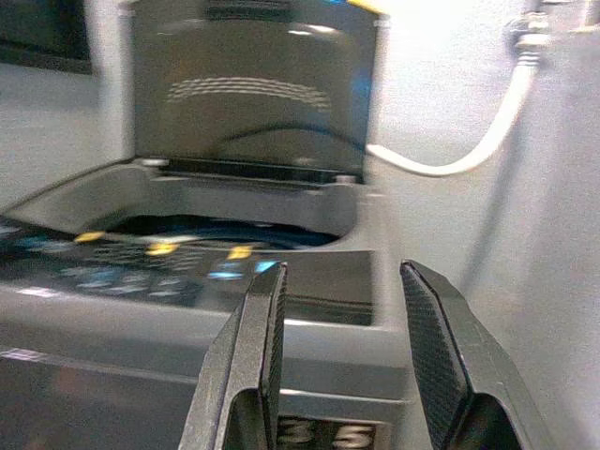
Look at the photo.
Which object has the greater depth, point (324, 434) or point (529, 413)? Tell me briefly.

Checking point (324, 434) against point (529, 413), the farther from the camera turns out to be point (324, 434).

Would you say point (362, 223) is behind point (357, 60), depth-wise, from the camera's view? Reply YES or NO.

NO

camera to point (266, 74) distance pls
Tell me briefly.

The distance from the camera to point (266, 74) is 62.7 centimetres.

